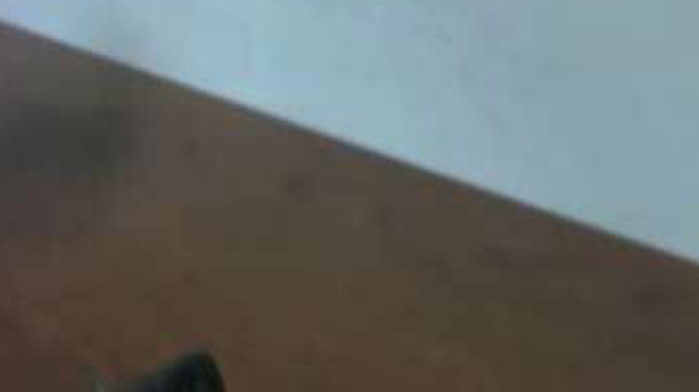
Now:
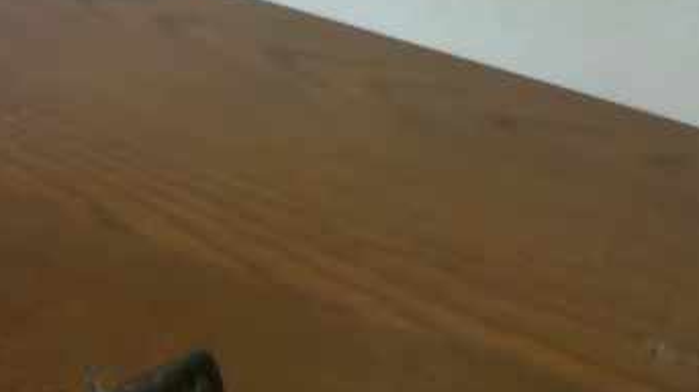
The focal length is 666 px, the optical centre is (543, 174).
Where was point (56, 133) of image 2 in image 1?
[80, 272]
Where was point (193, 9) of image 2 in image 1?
[216, 129]
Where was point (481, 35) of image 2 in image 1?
[484, 163]
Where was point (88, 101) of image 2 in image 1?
[113, 235]
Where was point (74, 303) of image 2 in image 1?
out of view
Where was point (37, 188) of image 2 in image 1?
[59, 335]
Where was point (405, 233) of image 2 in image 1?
[398, 385]
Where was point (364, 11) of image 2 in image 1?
[376, 134]
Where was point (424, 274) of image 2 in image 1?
out of view
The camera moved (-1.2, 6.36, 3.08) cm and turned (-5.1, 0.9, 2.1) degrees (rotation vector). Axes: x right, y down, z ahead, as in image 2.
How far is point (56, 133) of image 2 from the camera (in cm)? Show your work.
Match in image 1: (80, 272)
Lens distortion: too large to triangulate
Estimated depth ≈ 41.1 cm
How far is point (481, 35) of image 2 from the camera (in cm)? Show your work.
Match in image 1: (484, 163)
Lens distortion: small
With the camera's turn undone = (484, 163) rotated by (5.1, -0.9, -2.1) degrees = (472, 106)
Disparity in y = 106 − 35 = 71 px
Pixels from centre = 106 − 174 = -68 px
Depth = (focal length × move down − pixels from centre × move ahead) ÷ disparity = (666 × 6.36 − (-68) × 3.08) ÷ 71 = (4235.76 − (-209.44)) ÷ 71 = 4445.2 ÷ 71 = 62.6 cm
